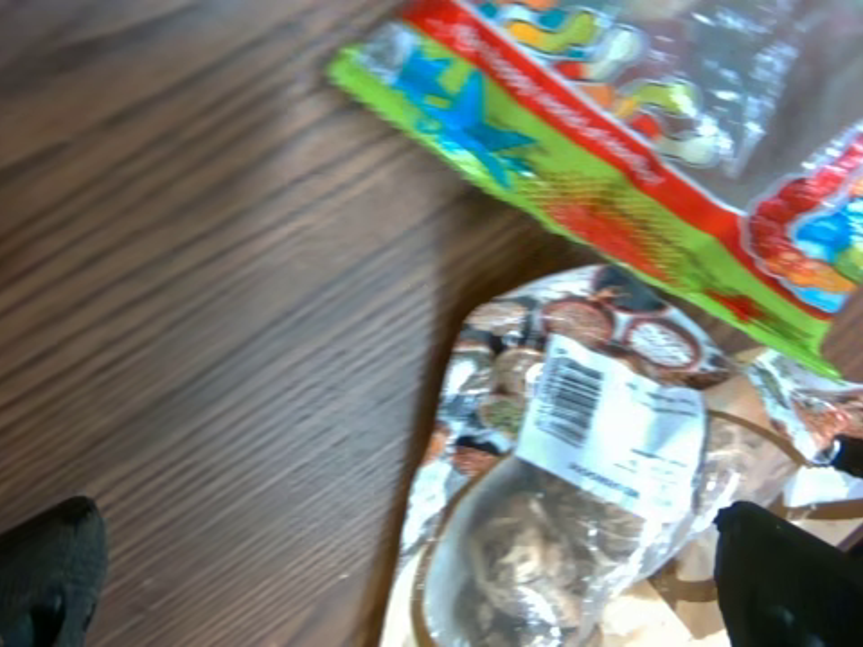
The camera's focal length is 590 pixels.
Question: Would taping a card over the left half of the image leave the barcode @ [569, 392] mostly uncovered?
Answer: Yes

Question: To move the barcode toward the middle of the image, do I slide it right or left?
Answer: Left

